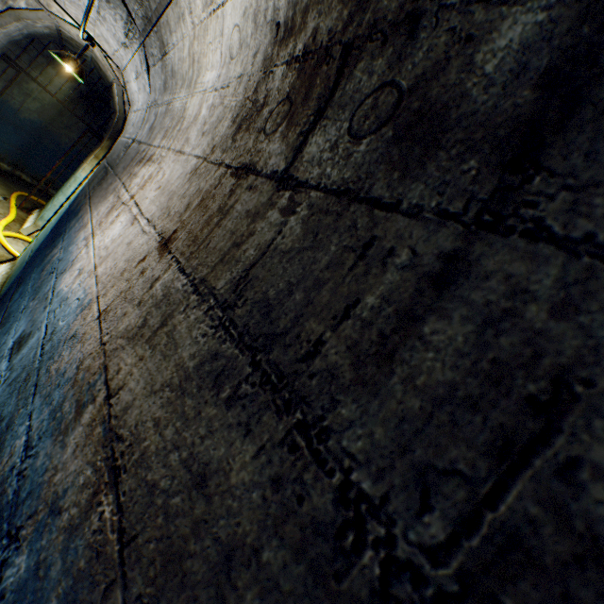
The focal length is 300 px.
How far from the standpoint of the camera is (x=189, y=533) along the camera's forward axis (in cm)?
40

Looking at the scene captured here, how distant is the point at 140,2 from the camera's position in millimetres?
2193

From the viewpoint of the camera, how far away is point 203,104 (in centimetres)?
146

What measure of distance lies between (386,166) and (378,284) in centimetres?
22

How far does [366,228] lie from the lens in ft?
1.58

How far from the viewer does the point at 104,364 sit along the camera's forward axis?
2.68 ft

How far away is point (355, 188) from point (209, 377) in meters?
0.43

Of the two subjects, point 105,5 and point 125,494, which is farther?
point 105,5

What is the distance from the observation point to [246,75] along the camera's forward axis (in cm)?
110

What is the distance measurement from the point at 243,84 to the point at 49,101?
9411mm

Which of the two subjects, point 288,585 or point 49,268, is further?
point 49,268

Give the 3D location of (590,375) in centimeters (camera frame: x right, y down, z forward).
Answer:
(24, 6, 25)

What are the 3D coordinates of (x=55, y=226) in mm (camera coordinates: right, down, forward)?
(-2653, -806, 3246)

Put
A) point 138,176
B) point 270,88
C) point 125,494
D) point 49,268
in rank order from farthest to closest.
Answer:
point 49,268 → point 138,176 → point 270,88 → point 125,494

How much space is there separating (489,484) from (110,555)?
21.6 inches

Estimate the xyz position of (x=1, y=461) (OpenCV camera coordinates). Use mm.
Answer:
(-885, 471, 889)

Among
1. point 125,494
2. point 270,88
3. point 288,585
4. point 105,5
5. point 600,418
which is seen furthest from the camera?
point 105,5

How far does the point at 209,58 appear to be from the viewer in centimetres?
147

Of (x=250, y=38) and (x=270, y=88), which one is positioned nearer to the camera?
(x=270, y=88)

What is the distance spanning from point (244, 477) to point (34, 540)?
55 centimetres

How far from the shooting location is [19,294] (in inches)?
90.7

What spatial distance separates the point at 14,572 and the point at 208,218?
88 cm

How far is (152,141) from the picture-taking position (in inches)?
85.1
